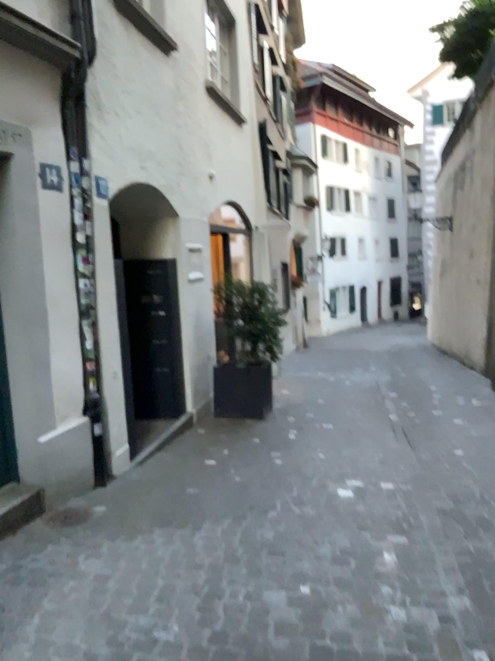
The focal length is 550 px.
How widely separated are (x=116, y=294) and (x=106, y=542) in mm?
1972

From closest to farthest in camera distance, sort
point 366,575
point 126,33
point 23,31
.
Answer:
point 366,575 < point 23,31 < point 126,33

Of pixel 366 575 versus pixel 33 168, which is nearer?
pixel 366 575

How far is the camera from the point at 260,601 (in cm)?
250

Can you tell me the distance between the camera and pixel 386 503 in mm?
3725

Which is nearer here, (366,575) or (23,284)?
(366,575)

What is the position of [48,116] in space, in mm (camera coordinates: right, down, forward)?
(-1258, -1318, 3529)

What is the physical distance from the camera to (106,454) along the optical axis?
4152mm

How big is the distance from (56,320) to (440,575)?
2696 mm

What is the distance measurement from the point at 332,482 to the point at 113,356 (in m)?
1.93

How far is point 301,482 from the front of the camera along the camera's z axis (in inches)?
163

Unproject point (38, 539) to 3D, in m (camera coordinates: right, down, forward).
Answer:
(-1.17, 1.22, 3.13)

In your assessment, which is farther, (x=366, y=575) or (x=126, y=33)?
(x=126, y=33)

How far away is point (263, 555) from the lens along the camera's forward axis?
2957 millimetres

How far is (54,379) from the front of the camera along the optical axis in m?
3.61

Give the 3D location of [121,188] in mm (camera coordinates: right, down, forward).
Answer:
(-1013, -1089, 4480)

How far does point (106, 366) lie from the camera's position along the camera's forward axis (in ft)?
13.8

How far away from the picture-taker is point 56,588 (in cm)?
262

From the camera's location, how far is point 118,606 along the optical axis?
2461 millimetres

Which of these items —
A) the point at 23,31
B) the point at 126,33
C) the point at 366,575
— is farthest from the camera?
the point at 126,33

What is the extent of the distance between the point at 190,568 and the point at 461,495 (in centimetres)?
204

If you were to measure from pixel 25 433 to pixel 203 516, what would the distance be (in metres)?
1.23

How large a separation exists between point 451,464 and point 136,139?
12.5ft
